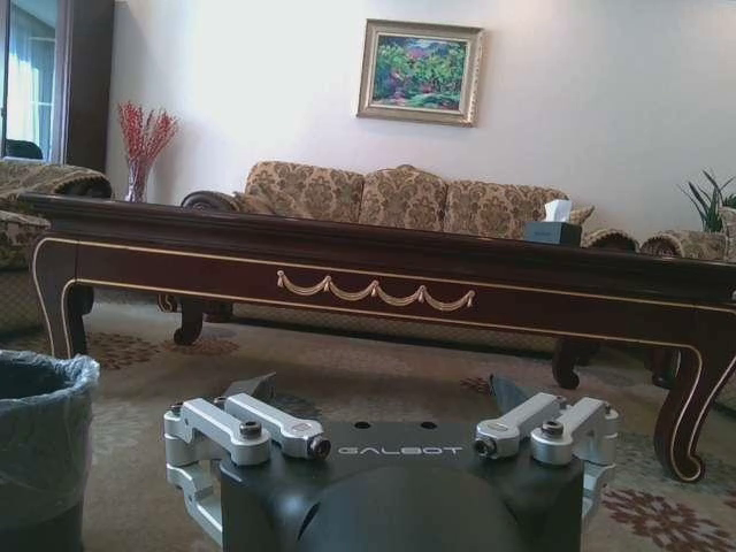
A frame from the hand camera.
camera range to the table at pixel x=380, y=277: 1.03 m
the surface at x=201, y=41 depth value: 3.14 m
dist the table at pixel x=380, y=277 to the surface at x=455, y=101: 2.42 m
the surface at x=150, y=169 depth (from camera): 3.17 m
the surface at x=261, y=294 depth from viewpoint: 1.05 m
